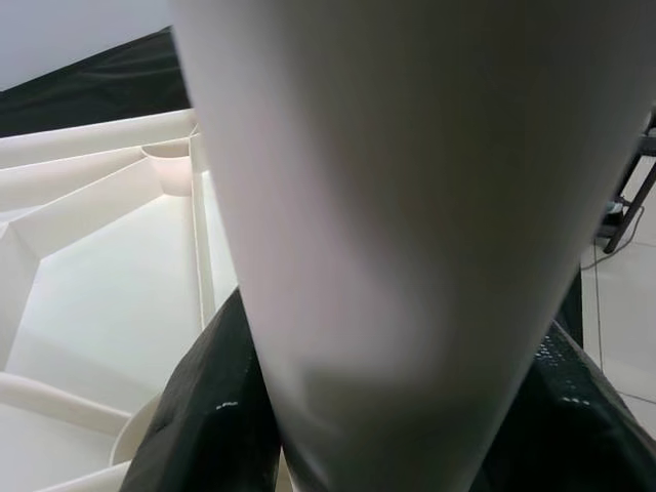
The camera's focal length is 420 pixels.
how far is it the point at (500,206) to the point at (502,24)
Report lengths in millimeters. ~19 millimeters
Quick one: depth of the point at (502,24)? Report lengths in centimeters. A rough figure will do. I'd estimate 4 centimeters.
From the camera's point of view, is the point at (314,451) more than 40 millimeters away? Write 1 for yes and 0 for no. 1
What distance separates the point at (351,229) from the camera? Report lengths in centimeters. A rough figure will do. Estimated at 5 centimeters.
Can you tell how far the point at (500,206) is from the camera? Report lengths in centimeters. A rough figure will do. 5 centimeters, roughly.
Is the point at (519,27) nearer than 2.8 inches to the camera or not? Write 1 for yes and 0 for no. 1
